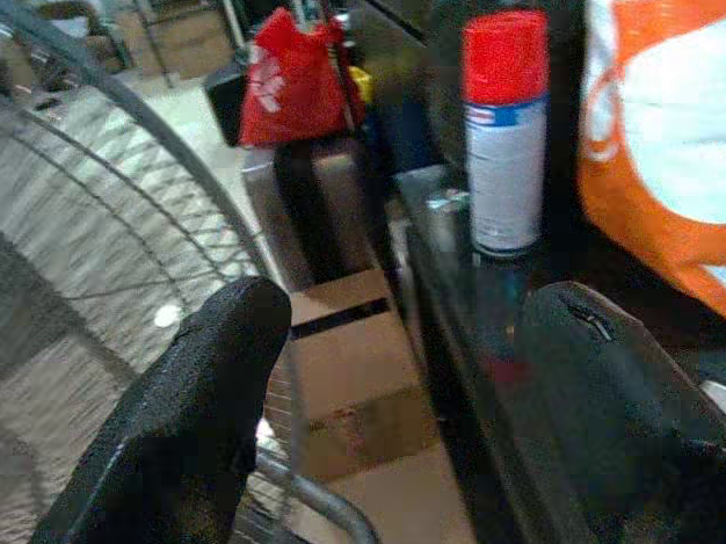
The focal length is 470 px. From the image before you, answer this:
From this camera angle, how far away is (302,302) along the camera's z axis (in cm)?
88.7

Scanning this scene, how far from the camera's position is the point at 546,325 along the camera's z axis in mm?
91

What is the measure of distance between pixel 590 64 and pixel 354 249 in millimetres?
678

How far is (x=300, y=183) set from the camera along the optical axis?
0.869m

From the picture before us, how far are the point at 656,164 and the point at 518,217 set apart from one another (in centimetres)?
13.0

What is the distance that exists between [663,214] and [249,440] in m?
0.292

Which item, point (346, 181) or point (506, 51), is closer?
point (506, 51)

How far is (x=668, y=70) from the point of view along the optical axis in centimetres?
24.6

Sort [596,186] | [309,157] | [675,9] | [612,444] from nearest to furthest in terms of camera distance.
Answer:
[612,444] → [675,9] → [596,186] → [309,157]

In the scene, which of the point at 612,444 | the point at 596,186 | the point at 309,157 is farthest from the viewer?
the point at 309,157

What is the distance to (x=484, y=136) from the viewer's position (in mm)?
355

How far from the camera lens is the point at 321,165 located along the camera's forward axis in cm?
86.1

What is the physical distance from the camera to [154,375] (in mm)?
68

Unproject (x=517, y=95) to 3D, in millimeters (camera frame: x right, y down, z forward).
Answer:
(109, -124, 329)

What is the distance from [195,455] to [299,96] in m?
0.878

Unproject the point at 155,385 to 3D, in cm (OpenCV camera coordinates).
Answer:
(-2.8, 1.6, 6.5)

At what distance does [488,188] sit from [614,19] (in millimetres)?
147

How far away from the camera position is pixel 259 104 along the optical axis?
33.68 inches

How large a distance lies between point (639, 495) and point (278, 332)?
6.8cm

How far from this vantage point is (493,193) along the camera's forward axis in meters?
0.381

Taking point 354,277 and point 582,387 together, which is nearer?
point 582,387

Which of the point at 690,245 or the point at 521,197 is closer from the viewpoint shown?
the point at 690,245

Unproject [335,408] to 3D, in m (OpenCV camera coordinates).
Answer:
(-0.041, 0.208, 0.720)
